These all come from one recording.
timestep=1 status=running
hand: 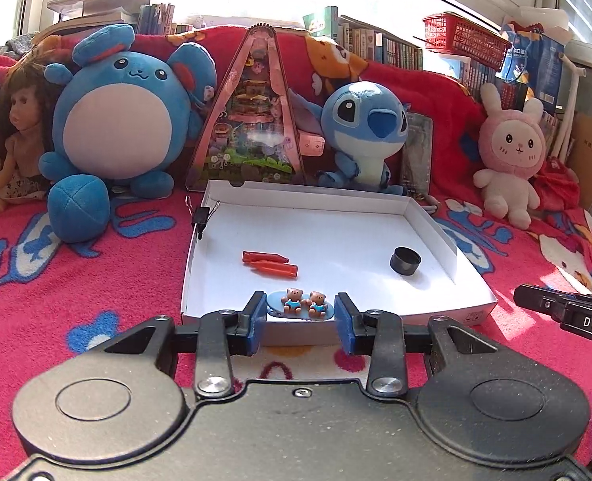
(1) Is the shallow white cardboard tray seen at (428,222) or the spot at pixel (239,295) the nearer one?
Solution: Between the spot at pixel (239,295) and the shallow white cardboard tray seen at (428,222), the nearer to the camera turns out to be the spot at pixel (239,295).
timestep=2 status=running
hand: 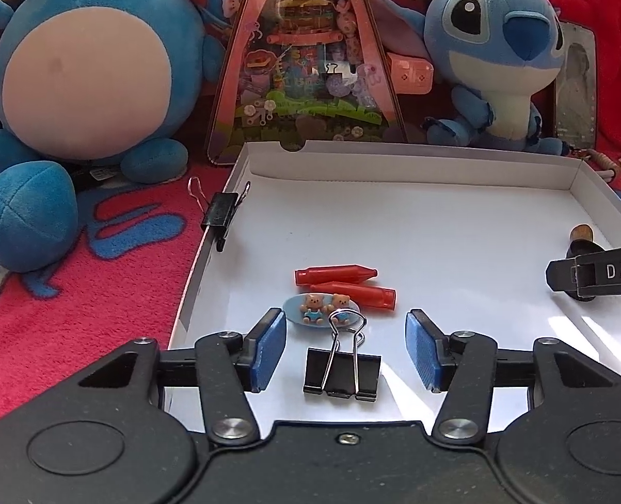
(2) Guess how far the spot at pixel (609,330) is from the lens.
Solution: The estimated depth of the spot at pixel (609,330) from the camera is 18.3 centimetres.
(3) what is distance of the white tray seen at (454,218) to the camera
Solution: The estimated depth of the white tray seen at (454,218) from the camera is 26.5 centimetres.
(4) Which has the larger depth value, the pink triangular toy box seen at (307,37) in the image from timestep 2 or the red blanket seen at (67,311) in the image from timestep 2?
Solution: Of the two, the pink triangular toy box seen at (307,37) in the image from timestep 2 and the red blanket seen at (67,311) in the image from timestep 2, the farther is the pink triangular toy box.
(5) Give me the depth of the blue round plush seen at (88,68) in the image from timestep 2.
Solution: The camera is separated from the blue round plush seen at (88,68) in the image from timestep 2 by 22.5 centimetres.
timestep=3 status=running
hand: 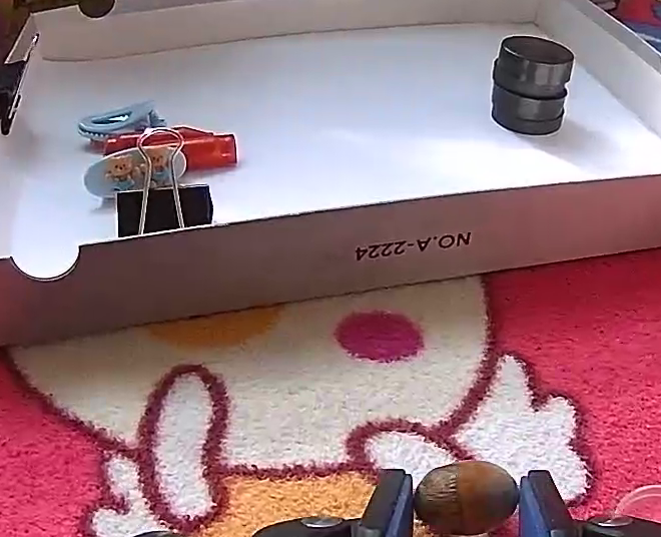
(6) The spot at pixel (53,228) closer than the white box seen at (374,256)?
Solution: No.
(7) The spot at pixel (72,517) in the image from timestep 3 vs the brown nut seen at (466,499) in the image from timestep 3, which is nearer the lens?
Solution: When the spot at pixel (72,517) in the image from timestep 3 and the brown nut seen at (466,499) in the image from timestep 3 are compared by distance to the camera, the closer is the brown nut seen at (466,499) in the image from timestep 3.
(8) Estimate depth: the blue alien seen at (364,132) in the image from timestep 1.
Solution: The photo places the blue alien seen at (364,132) in the image from timestep 1 at a depth of 39.7 centimetres.
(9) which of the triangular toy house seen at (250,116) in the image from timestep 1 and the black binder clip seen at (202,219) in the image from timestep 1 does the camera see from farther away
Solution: Ranking the triangular toy house seen at (250,116) in the image from timestep 1 and the black binder clip seen at (202,219) in the image from timestep 1 by depth, the farther comes out as the triangular toy house.
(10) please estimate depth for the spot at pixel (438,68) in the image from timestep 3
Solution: The spot at pixel (438,68) in the image from timestep 3 appears at a camera distance of 36.9 centimetres.
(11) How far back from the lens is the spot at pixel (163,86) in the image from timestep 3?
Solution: Along the camera's viewing axis, the spot at pixel (163,86) in the image from timestep 3 is 35.5 centimetres out.
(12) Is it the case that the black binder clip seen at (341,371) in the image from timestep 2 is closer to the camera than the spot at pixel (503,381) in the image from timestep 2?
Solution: No.
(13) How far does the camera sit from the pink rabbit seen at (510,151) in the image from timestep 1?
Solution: The camera is separated from the pink rabbit seen at (510,151) in the image from timestep 1 by 47.1 centimetres.
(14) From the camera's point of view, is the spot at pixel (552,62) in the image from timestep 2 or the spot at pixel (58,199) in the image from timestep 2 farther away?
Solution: Between the spot at pixel (552,62) in the image from timestep 2 and the spot at pixel (58,199) in the image from timestep 2, the one that lies farther from the camera is the spot at pixel (552,62) in the image from timestep 2.
